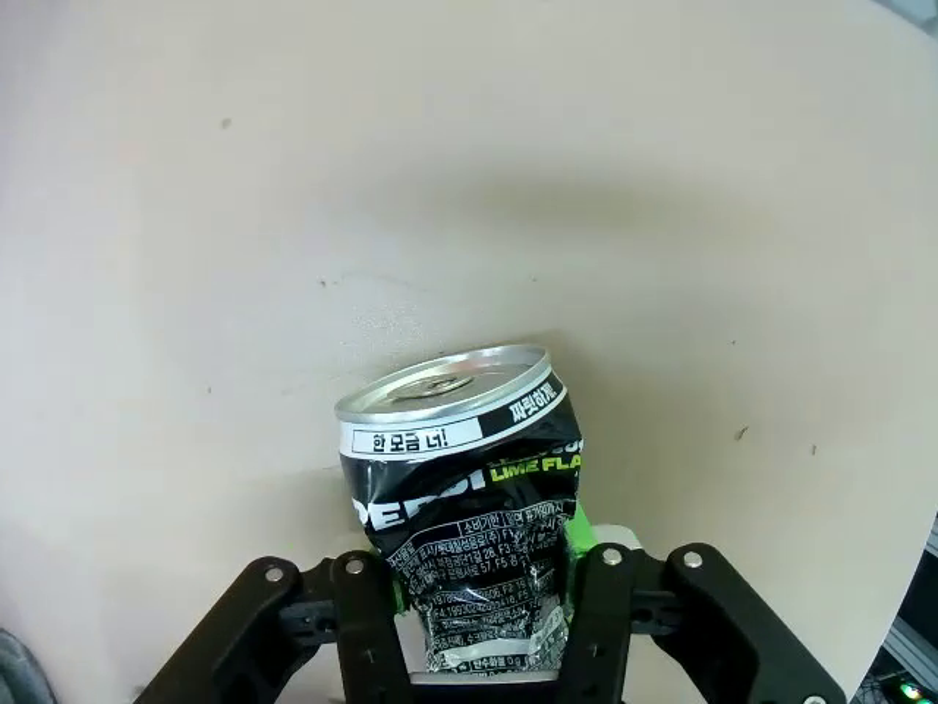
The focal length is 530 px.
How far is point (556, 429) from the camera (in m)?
0.11
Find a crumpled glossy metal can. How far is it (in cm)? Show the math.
Location: (466, 506)
Opposite edges: (372, 547), (578, 492)
Span in the image = √((578 - 372)² + (547 - 492)²) = 213 px
Real span ≈ 4.7 cm
Depth = focal length × real span / span in the image = 530 × 4.7 / 213 = 11.7 cm
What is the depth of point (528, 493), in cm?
11.0
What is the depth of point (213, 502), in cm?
16.7
